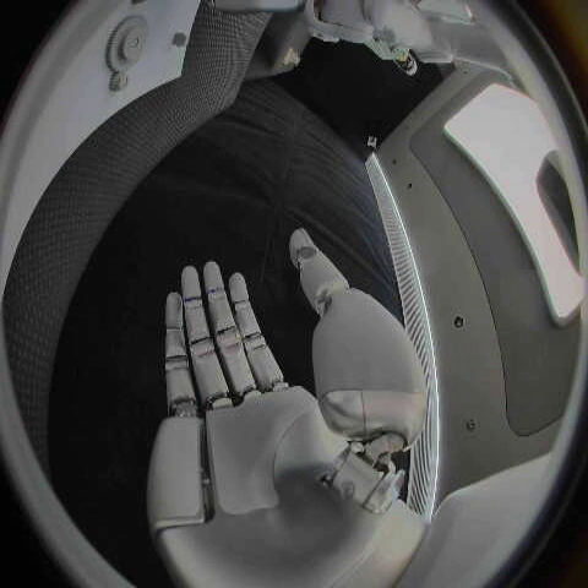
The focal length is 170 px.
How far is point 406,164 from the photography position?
68.37 inches

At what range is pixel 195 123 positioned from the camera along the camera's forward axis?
31.8 centimetres
